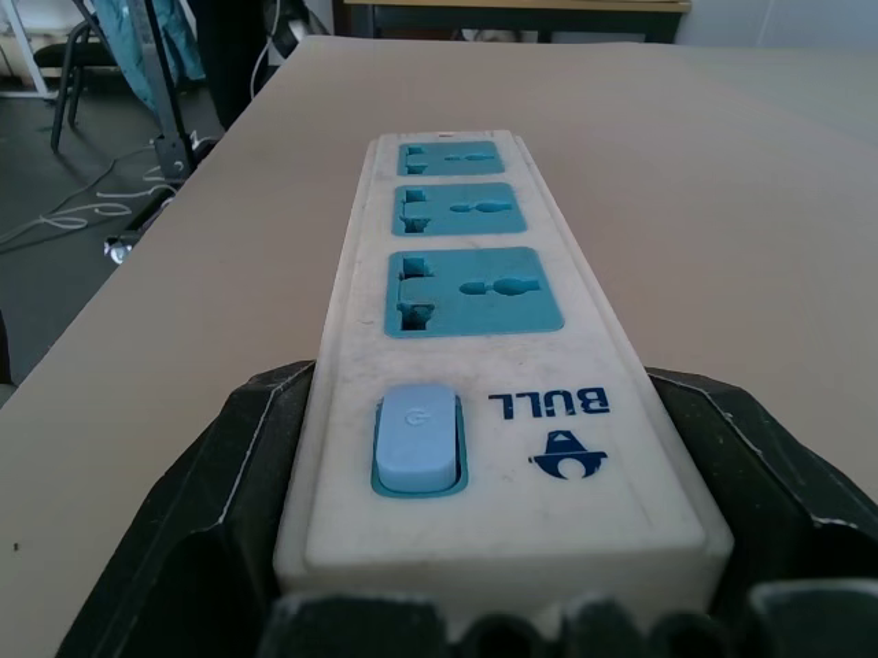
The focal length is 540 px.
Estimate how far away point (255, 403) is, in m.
0.076
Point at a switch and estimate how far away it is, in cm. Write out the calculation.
Position in the image: (416, 451)
Edge pixels: (377, 438), (456, 438)
Size in pixels = 456 − 377 = 79 px
Actual size ≈ 1.0 cm
Depth = focal length × actual size / size in pixels = 540 × 1.0 / 79 = 6.8 cm
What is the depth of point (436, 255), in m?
0.123
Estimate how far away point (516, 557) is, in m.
0.063
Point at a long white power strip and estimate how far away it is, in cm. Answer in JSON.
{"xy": [495, 465], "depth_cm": 7.2}
